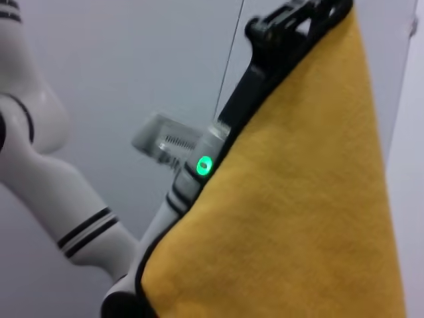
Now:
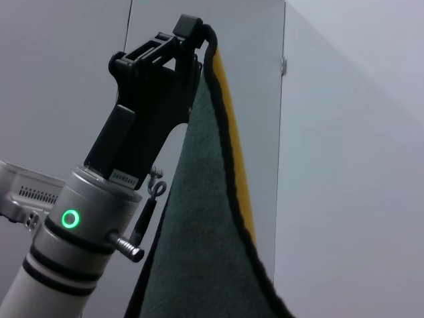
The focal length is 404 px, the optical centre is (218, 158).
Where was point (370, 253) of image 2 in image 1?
out of view
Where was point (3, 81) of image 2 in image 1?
[125, 27]
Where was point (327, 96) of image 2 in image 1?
out of view
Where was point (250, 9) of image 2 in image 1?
out of view
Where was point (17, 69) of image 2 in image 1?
[139, 16]
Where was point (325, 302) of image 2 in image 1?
[415, 288]
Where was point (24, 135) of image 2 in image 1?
[139, 82]
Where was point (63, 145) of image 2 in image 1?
[173, 94]
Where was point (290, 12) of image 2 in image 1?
out of view
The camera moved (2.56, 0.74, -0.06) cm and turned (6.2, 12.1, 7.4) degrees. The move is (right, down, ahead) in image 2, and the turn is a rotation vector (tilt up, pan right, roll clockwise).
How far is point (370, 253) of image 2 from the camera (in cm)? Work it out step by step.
In image 1: out of view, so can't triangulate
Depth ≈ 74.6 cm
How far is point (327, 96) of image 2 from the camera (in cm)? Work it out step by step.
In image 1: out of view, so can't triangulate
Depth ≈ 94.5 cm
